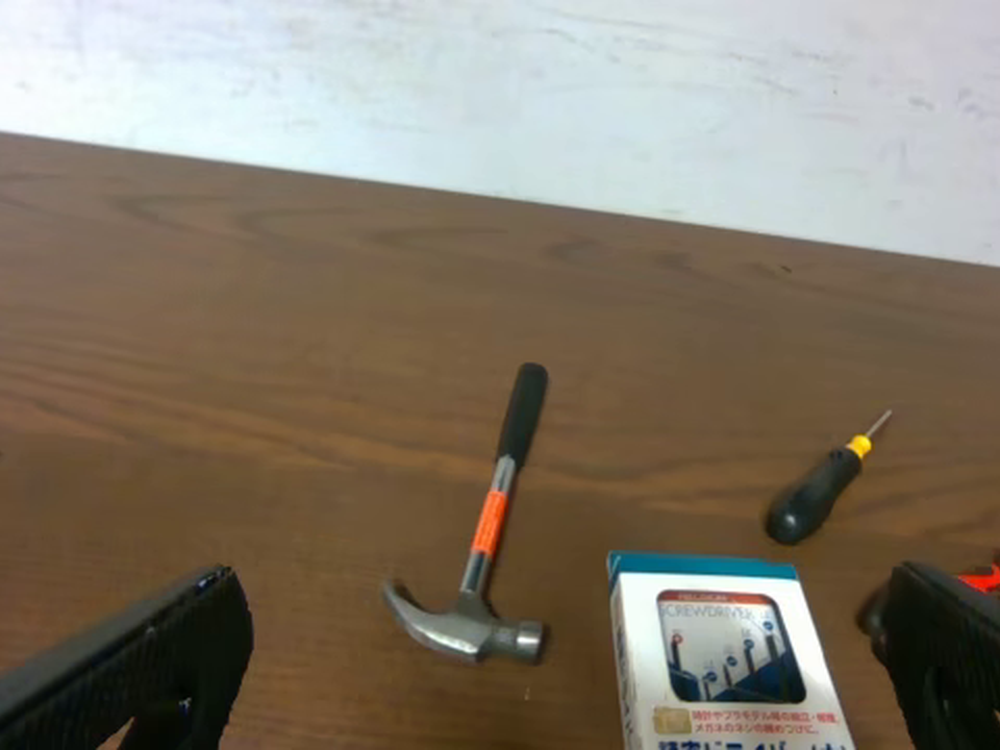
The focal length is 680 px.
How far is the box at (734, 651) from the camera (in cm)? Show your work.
Actual size ≈ 7.8 cm
Edge pixels: (615, 651), (821, 651)
Size in the image = 821 - 615 = 206 px
Distance = focal length · actual size / size in the image = 680 · 7.8 / 206 = 25.7 cm
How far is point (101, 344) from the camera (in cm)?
37.5
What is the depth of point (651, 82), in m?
0.531
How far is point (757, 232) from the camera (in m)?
0.605
